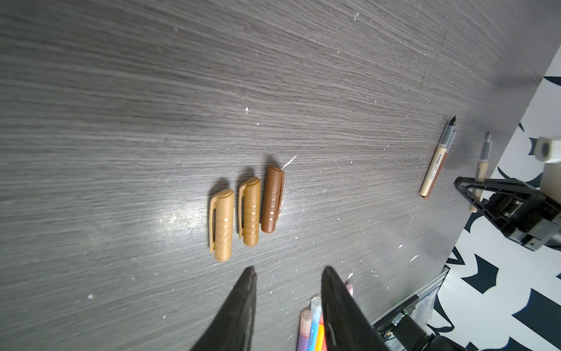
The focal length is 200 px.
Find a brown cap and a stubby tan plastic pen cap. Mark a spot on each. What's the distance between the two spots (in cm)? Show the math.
Brown cap: at (250, 188), depth ~ 15.0 cm
Stubby tan plastic pen cap: at (221, 211), depth ~ 14.4 cm
Difference in the image plane ~ 2.6 cm
Depth difference = 15.0 - 14.4 = 0.6 cm
Distance = sqrt(difference in the image plane**2 + depth difference**2) = sqrt(2.6**2 + 0.6**2) = 2.7 cm
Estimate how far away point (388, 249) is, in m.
0.36
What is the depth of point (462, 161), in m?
0.39
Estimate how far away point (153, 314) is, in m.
0.16
